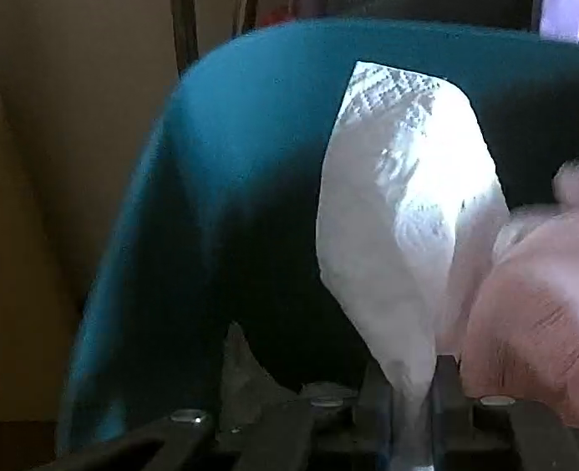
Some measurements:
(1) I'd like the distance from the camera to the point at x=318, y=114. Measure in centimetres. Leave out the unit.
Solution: 26.2
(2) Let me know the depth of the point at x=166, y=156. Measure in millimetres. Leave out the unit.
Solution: 196
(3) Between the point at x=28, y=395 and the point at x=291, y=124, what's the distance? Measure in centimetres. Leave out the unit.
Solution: 73.5
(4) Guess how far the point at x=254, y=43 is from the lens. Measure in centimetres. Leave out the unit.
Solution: 22.9
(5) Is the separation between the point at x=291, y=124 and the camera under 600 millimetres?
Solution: Yes.
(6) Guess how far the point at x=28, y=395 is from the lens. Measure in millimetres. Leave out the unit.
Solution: 826
